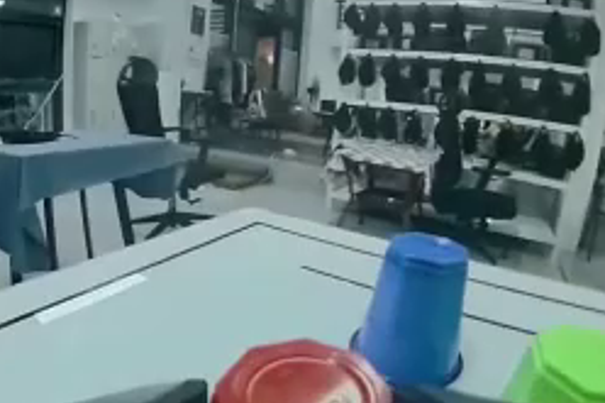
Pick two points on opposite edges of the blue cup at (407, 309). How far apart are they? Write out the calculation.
Actual size ≈ 5.3 cm
Edge pixels: (369, 307), (462, 313)
Size in the image = √((462 − 369)² + (313 − 307)²) = 93 px
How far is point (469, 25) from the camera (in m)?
2.578
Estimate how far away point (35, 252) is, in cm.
108.6
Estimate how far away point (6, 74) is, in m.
3.496
